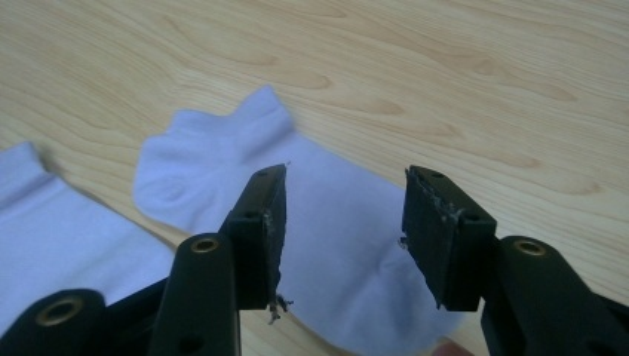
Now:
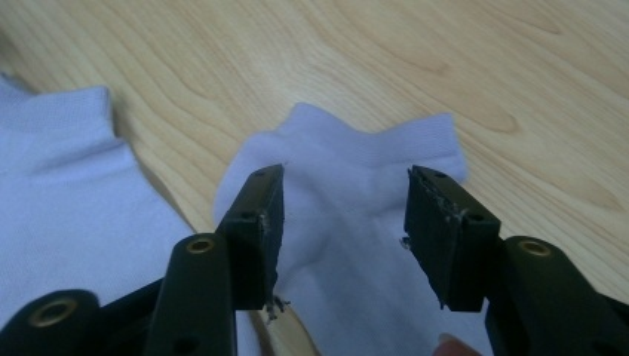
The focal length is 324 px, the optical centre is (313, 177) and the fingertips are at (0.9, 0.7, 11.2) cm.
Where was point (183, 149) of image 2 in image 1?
[101, 167]
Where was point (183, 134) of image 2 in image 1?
[99, 157]
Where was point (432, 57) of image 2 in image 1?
[264, 55]
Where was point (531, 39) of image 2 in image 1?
[328, 24]
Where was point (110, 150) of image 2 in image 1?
[46, 183]
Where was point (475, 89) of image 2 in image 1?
[297, 67]
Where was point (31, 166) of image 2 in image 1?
out of view
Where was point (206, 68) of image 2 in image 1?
[105, 109]
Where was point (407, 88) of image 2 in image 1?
[250, 80]
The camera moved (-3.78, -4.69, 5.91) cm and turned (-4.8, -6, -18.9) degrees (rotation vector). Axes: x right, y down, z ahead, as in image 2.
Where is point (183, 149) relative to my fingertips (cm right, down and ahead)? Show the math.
Same point in image 1: (101, 167)
Lens distortion: small
Corrected for the turn = (101, 167) rotated by (4.8, 6, 18.9) degrees = (161, 82)
Parallax in y = 82 − 149 = -67 px
Pixels from centre = 82 − 177 = -95 px
Depth = (focal length × move down − pixels from centre × move ahead) / parallax = (324 × (-4.69) − (-95) × 5.91) / (-67) = (-1519.56 − (-561.45)) / (-67) = -958.11 / (-67) = 14.3 cm
Right of the camera = (x − centre x) × depth / focal length = (183 − 313) × 14.3 / 324 = -5.7 cm
Down from the camera = (y − centre y) × depth / focal length = (149 − 177) × 14.3 / 324 = -1.2 cm
From the fingertips = (right, down, depth) − fingertips = (-5.7, -1.2, 14.3) − (0.9, 0.7, 11.2) = (-6.6, -1.9, 3.1) cm
Would closing now pinch that exact spot? no
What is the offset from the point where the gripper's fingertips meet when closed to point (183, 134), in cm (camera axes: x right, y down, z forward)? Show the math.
Same point in image 1: (99, 157)
Lens distortion: small
Corrected for the turn = (99, 157) rotated by (4.8, 6, 18.9) degrees = (162, 72)
Parallax in y = 72 − 134 = -62 px
Pixels from centre = 72 − 177 = -105 px
Depth = (focal length × move down − pixels from centre × move ahead) / parallax = (324 × (-4.69) − (-105) × 5.91) / (-62) = (-1519.56 − (-620.55)) / (-62) = -899.01 / (-62) = 14.5 cm
Right of the camera = (x − centre x) × depth / focal length = (183 − 313) × 14.5 / 324 = -5.8 cm
Down from the camera = (y − centre y) × depth / focal length = (134 − 177) × 14.5 / 324 = -1.9 cm
From the fingertips = (right, down, depth) − fingertips = (-5.8, -1.9, 14.5) − (0.9, 0.7, 11.2) = (-6.7, -2.6, 3.3) cm
Would closing now pinch that exact spot? no
